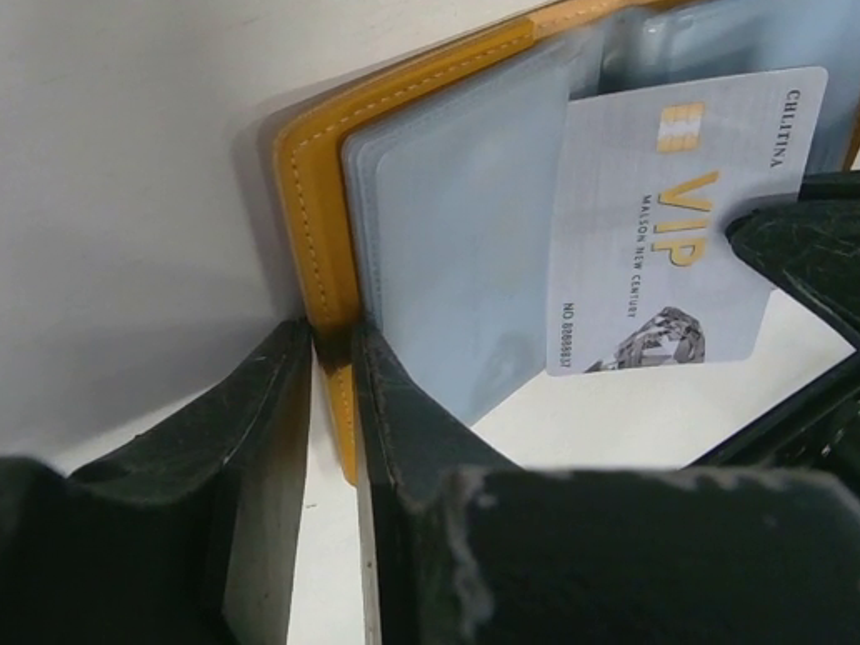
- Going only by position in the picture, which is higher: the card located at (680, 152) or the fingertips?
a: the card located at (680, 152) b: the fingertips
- a
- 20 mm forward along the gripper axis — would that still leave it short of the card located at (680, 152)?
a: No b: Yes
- b
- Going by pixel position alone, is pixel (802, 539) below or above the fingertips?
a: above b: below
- b
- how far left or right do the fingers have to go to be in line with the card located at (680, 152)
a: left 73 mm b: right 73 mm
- b
